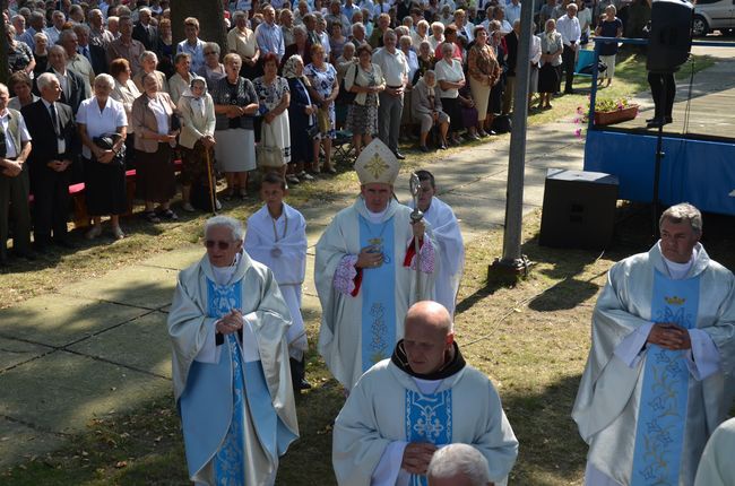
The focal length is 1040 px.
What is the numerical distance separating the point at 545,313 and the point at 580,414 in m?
3.69

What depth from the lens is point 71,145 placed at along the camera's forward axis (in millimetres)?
11570

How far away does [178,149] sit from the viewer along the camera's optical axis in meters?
13.6

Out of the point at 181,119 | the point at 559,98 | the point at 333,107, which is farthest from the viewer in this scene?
the point at 559,98

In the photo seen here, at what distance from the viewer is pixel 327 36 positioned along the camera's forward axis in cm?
1822

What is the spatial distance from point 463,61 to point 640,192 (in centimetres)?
691

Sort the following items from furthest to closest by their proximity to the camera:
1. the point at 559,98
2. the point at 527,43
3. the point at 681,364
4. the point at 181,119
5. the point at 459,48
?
1. the point at 559,98
2. the point at 459,48
3. the point at 181,119
4. the point at 527,43
5. the point at 681,364

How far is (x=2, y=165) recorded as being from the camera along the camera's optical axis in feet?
35.3

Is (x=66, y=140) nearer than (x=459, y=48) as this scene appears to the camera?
Yes

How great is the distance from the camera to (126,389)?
7949 millimetres

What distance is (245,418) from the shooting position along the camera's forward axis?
6043 millimetres

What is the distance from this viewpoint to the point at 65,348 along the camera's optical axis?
28.7 feet

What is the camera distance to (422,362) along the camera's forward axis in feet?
14.4

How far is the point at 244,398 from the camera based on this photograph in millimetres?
6047

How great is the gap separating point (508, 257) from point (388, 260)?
13.3 ft

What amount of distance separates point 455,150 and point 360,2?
8218mm

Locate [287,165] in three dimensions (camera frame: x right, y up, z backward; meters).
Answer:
(-1.16, 1.12, -15.02)

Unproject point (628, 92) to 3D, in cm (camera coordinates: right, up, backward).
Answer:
(487, 282, -1933)

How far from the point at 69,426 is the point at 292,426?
190cm

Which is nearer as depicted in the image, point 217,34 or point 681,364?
point 681,364

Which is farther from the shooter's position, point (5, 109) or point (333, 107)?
point (333, 107)

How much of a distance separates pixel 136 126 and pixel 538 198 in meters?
5.56

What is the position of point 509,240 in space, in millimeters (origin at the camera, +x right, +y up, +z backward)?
(1464, 29, -10680)
